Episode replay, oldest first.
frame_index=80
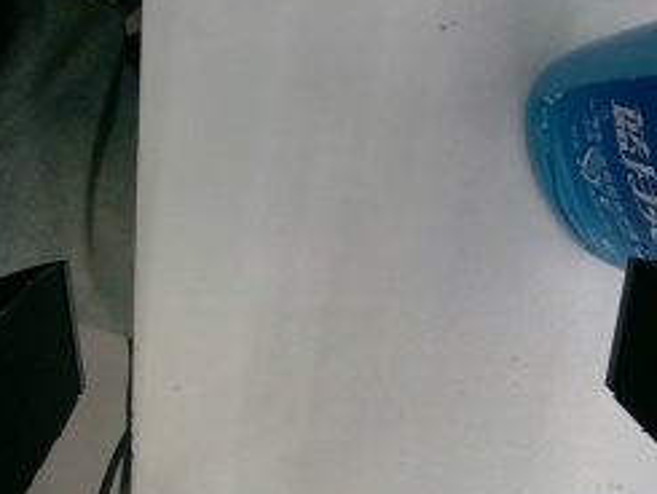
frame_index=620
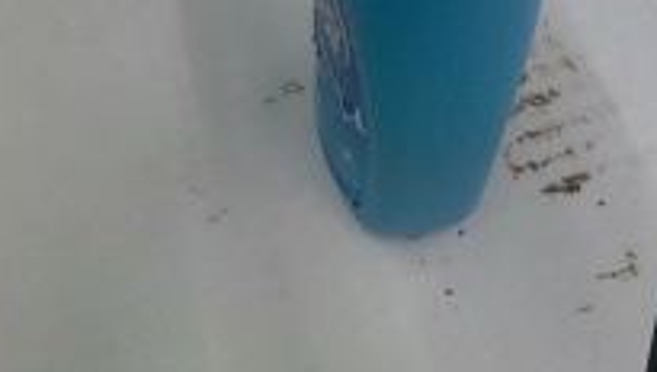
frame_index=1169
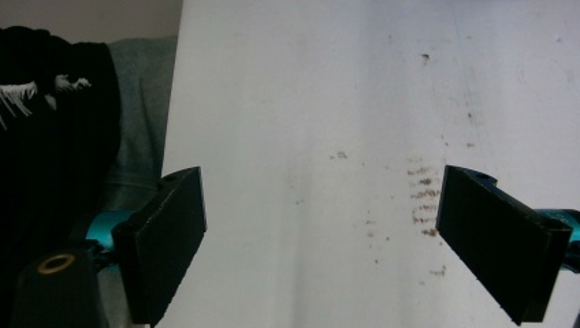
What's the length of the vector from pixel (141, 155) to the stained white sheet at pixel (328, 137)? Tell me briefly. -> 9.8 in
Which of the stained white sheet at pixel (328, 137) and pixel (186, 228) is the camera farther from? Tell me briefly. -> Probably the stained white sheet at pixel (328, 137).
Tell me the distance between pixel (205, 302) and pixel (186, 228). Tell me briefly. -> ~7.0 in
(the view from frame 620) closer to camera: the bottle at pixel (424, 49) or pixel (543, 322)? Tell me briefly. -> The bottle at pixel (424, 49) sits closer.
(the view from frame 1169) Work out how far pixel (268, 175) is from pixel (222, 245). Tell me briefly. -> Around 2.8 in.
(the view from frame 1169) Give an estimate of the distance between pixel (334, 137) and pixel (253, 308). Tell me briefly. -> That's roughly 6.4 in.
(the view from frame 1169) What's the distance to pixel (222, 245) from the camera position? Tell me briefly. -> I'd say 9.8 in.
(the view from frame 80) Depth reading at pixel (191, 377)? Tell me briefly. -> It's roughly 9.9 in from the lens.
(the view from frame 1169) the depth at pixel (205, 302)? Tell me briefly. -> It's 9.3 in away.
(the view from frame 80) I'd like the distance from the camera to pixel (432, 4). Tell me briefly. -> It's 9.3 in away.
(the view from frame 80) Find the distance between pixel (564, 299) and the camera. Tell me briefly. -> 10.1 in.
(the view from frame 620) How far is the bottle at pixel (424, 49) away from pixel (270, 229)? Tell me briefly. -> They're about 3.9 in apart.
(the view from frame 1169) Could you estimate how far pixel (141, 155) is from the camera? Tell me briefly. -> Estimated at 15.0 in.
